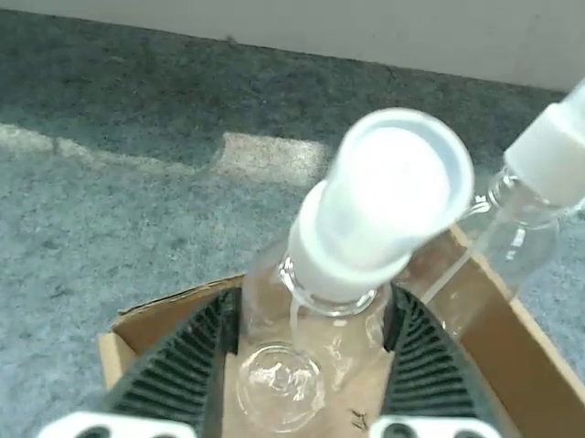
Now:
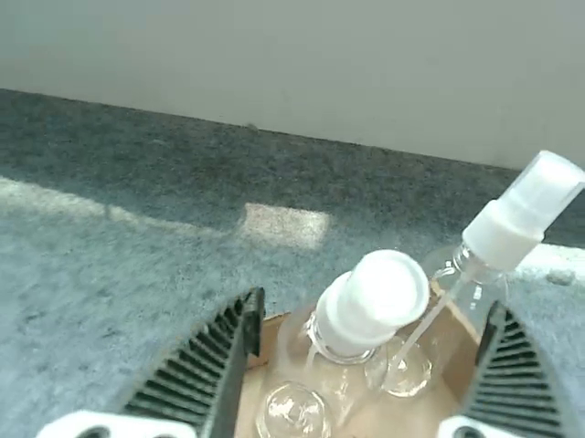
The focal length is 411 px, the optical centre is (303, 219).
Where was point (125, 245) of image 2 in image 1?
[77, 186]
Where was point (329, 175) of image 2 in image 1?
[323, 97]
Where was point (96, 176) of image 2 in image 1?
[41, 103]
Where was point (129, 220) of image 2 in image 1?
[82, 155]
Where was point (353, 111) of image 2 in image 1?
[352, 17]
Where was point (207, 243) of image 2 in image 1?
[177, 181]
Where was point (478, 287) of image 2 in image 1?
[521, 230]
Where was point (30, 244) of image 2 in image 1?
out of view
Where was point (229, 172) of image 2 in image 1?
[203, 96]
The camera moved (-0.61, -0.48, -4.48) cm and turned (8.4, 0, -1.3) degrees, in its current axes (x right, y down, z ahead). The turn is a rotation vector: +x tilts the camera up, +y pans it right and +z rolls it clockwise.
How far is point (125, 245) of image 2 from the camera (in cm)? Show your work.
In image 1: (77, 186)
Lens distortion: small
Without the rotation = (77, 186) rotated by (-8.4, 0, 1.3) degrees = (78, 241)
Shift in x = 78 - 125 = -47 px
Pixels from centre = 78 - 303 = -225 px
Depth = (focal length * move right - pixels from centre * move ahead) / shift = (411 * (-0.61) - (-225) * (-4.48)) / (-47) = (-250.71 - 1008) / (-47) = -1258.71 / (-47) = 26.8 cm
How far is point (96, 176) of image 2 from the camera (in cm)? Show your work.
In image 1: (41, 103)
Lens distortion: small
Without the rotation = (41, 103) rotated by (-8.4, 0, 1.3) degrees = (51, 160)
Shift in x = 51 - 96 = -45 px
Pixels from centre = 51 - 303 = -252 px
Depth = (focal length * move right - pixels from centre * move ahead) / shift = (411 * (-0.61) - (-252) * (-4.48)) / (-45) = (-250.71 - 1128.96) / (-45) = -1379.67 / (-45) = 30.7 cm
